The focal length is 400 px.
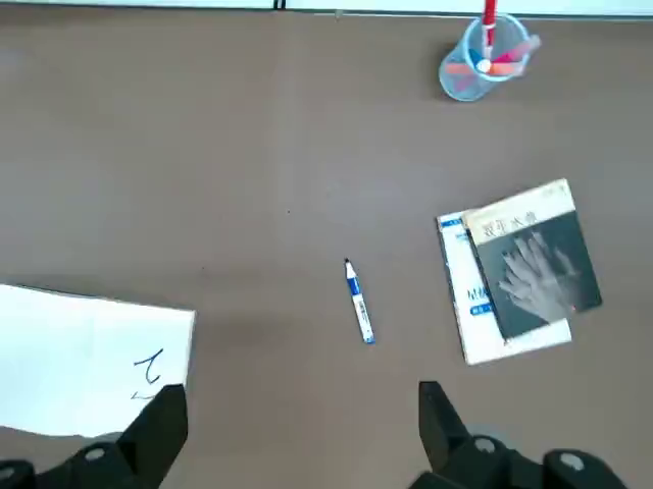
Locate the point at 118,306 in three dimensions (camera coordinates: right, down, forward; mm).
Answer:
(-312, 89, 586)

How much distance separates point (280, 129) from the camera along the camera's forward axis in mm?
603

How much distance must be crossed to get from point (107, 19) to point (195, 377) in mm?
556

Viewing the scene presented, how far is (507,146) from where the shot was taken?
2.047 ft

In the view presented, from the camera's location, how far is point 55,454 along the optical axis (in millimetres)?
600

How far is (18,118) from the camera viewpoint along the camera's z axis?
58.1 cm

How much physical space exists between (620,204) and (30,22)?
0.951 m

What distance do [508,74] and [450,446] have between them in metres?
0.540

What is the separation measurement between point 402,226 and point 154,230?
380 millimetres

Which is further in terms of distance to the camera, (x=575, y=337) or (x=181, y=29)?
(x=575, y=337)

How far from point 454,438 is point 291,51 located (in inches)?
24.11

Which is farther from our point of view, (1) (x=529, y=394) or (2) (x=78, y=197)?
(1) (x=529, y=394)

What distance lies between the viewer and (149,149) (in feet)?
1.945

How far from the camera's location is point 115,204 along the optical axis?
59.3 centimetres

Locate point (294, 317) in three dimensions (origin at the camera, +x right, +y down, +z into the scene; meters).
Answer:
(-0.052, 0.110, 0.614)

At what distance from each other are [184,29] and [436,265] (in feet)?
1.733

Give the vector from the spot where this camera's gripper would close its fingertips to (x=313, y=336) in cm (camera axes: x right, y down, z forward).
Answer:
(-1.3, 8.7, 46.2)

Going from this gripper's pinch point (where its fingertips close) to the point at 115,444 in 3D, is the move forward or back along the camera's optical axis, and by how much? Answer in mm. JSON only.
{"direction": "back", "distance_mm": 53}

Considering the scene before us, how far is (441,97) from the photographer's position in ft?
2.018

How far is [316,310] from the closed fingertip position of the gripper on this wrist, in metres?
0.463

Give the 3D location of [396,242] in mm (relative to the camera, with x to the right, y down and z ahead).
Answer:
(107, -5, 619)

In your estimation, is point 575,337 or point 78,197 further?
point 575,337

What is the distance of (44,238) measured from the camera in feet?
1.929

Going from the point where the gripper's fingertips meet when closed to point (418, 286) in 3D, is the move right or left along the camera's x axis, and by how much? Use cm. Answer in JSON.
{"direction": "right", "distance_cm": 15.2}

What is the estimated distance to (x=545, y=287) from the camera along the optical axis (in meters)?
0.612
